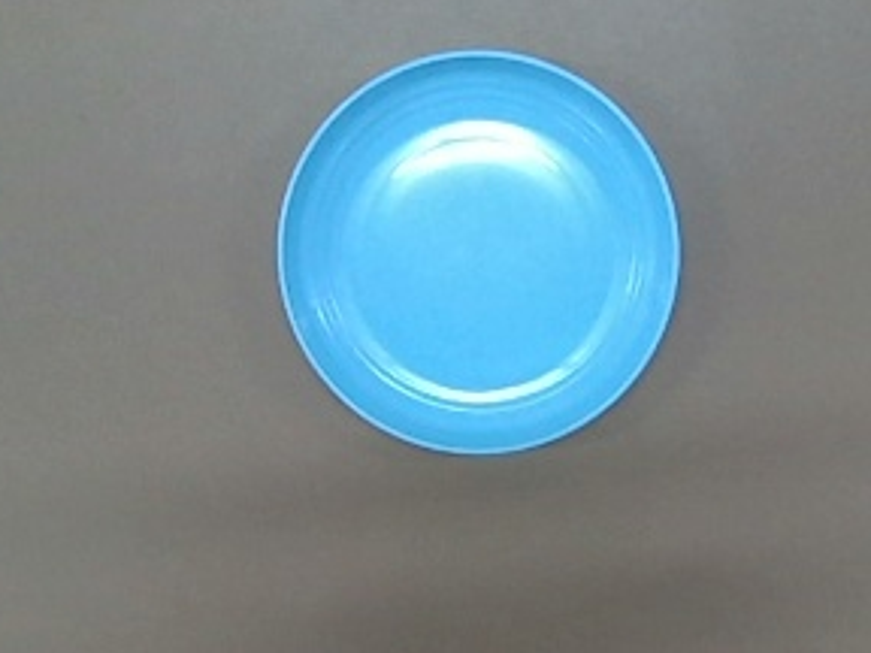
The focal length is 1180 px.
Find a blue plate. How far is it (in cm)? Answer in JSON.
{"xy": [479, 255], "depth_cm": 59.5}
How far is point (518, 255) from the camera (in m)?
0.595
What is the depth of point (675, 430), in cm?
62.1
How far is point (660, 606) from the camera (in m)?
0.642
